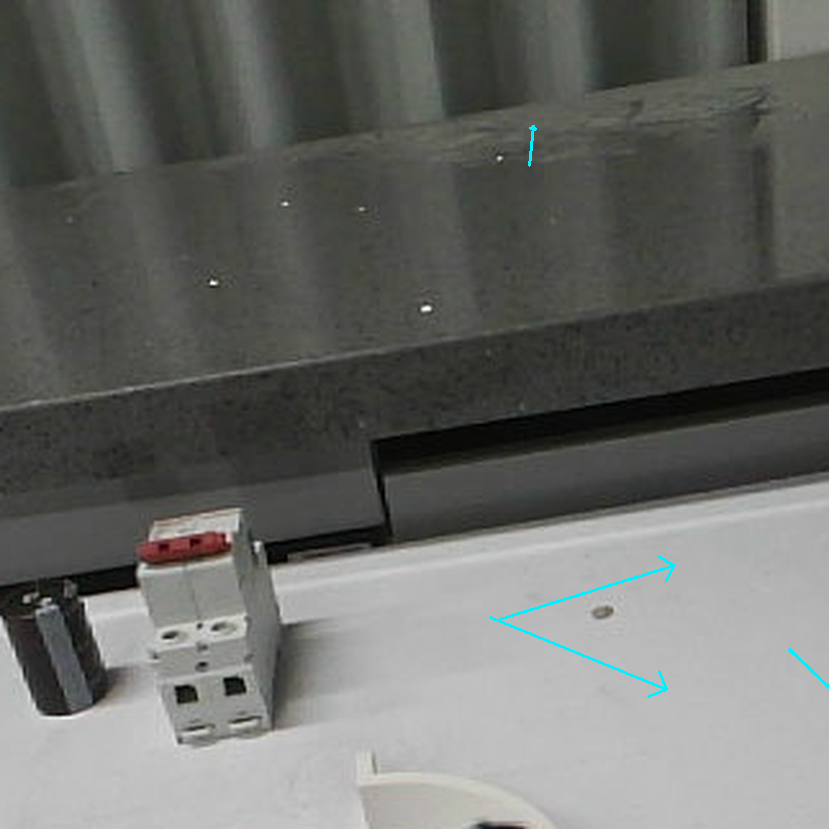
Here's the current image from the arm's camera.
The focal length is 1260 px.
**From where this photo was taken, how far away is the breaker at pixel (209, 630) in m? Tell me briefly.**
Maybe 0.45 m.

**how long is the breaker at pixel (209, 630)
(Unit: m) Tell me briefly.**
It comes to about 0.08 m.

